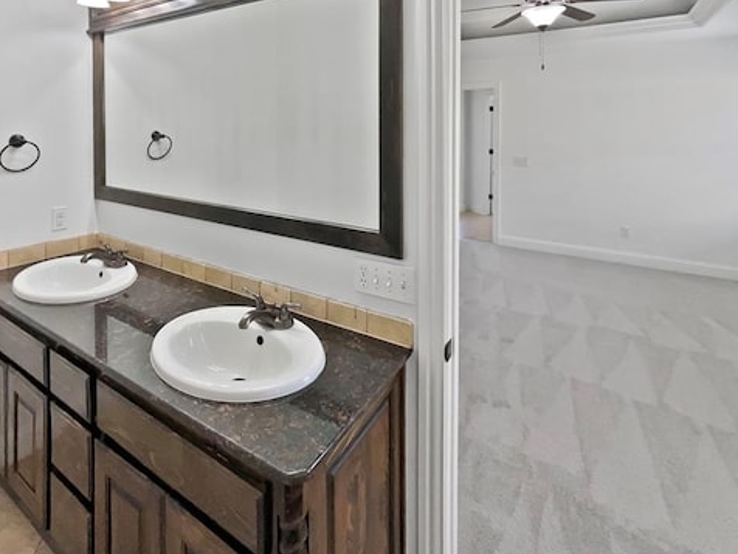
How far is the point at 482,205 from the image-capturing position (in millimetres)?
9605

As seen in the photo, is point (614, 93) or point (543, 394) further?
point (614, 93)

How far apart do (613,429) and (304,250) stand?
1.96m

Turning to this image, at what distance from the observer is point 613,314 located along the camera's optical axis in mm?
4423

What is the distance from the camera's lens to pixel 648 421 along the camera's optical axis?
2.75 meters

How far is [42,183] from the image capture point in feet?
7.21

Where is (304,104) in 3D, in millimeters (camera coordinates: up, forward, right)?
(556, 1593, -211)

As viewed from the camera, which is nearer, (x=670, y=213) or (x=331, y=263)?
(x=331, y=263)

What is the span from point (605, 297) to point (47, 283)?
180 inches

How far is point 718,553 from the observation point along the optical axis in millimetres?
1907

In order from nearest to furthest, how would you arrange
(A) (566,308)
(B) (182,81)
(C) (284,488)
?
(C) (284,488) < (B) (182,81) < (A) (566,308)

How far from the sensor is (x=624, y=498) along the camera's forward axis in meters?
2.16

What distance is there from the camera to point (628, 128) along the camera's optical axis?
589 centimetres

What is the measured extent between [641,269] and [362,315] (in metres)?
5.33

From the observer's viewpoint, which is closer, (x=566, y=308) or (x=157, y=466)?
(x=157, y=466)

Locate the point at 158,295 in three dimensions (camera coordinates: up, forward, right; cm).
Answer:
(-7, 185, -80)

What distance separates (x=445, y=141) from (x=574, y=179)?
5.63 metres

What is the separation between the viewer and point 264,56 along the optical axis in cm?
168

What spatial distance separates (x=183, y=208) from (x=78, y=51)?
102cm

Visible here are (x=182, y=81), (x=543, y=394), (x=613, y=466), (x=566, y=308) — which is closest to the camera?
(x=182, y=81)

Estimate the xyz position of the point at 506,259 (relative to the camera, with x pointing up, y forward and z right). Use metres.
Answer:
(0.21, 6.30, 1.66)

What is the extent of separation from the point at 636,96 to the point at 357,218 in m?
5.52

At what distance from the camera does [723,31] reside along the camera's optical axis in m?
4.94
